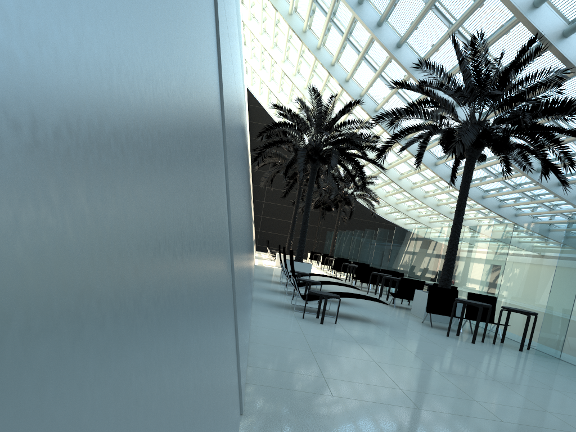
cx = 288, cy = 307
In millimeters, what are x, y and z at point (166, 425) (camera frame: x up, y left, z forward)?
(-228, 233, 944)

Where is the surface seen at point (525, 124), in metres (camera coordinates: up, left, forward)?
(4.41, -5.72, 11.83)

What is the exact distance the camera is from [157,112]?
1.02 m

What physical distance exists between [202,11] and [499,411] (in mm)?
4399

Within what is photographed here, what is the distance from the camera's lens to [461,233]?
14.6 m

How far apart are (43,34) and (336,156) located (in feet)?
53.6

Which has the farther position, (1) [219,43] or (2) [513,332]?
(2) [513,332]

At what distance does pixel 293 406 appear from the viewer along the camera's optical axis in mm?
4001

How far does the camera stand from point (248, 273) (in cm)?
793

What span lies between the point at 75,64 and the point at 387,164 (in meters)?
30.6

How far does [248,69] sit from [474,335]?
3549 cm

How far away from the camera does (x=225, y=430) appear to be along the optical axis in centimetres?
224

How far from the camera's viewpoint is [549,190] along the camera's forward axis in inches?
709

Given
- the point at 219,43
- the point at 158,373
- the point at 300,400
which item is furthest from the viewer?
the point at 300,400

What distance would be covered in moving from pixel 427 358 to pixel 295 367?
2.70 m

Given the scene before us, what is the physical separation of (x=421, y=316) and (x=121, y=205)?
12.0 meters

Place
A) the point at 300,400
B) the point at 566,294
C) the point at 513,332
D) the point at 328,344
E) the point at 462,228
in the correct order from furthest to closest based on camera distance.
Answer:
the point at 462,228 → the point at 513,332 → the point at 566,294 → the point at 328,344 → the point at 300,400

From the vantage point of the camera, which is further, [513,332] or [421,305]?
[421,305]

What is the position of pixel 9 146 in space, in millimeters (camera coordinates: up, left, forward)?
(128, 222, 391)

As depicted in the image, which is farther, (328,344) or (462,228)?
(462,228)

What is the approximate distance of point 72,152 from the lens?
1.73ft

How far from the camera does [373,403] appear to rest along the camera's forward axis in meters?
4.47

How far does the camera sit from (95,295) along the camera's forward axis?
1.89ft
